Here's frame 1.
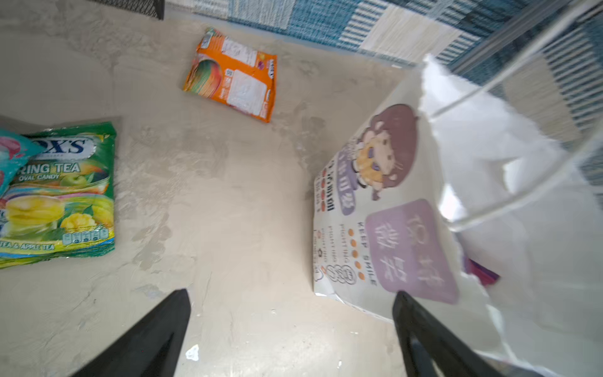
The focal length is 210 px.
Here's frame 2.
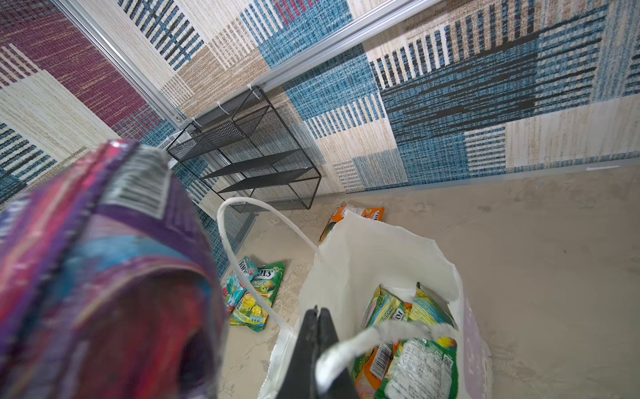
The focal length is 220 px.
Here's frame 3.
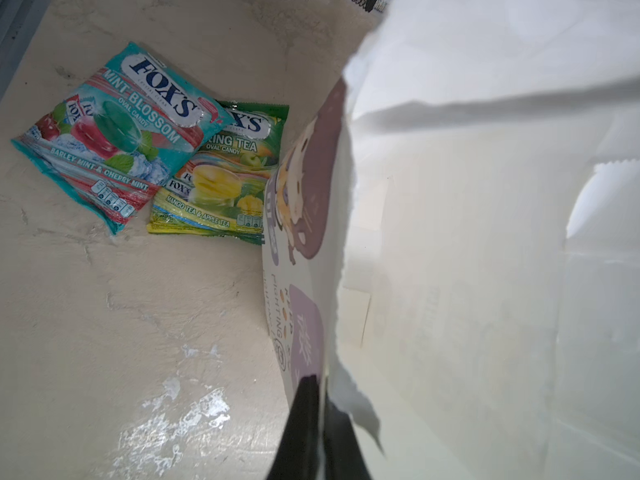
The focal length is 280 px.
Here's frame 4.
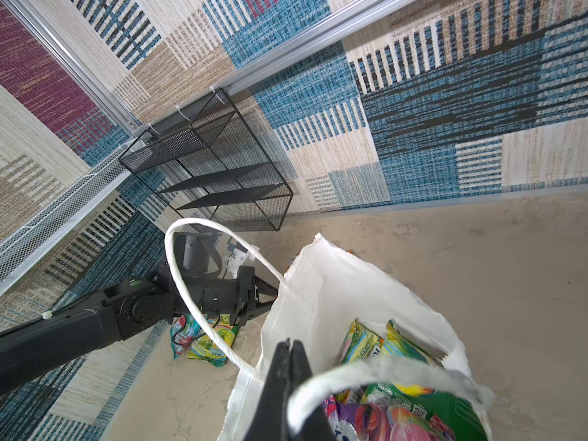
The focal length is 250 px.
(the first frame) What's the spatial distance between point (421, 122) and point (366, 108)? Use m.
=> Roughly 0.369 m
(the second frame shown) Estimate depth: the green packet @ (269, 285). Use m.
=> Roughly 0.598 m
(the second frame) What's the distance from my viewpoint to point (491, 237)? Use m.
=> Roughly 0.422 m
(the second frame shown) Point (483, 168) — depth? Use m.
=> Roughly 0.525 m
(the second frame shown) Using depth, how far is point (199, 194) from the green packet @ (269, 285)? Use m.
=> Roughly 0.434 m
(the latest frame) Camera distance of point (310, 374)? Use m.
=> Roughly 0.077 m
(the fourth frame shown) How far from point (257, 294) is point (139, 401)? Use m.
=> Roughly 0.431 m
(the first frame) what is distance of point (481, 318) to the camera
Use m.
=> Roughly 0.135 m
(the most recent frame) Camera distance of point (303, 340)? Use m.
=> Roughly 0.273 m
